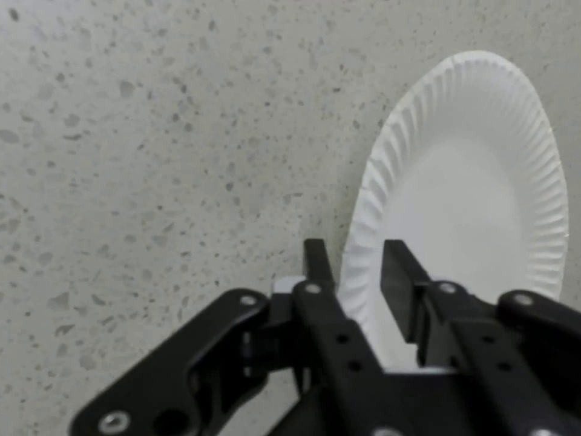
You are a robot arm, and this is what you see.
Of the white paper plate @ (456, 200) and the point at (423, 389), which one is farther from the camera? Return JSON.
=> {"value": "white paper plate @ (456, 200)"}
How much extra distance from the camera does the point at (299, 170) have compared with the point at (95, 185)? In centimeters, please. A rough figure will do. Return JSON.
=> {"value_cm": 5}
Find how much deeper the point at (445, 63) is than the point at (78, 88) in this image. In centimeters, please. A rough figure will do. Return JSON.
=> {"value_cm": 8}
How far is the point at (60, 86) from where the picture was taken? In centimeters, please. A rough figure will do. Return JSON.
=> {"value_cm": 12}
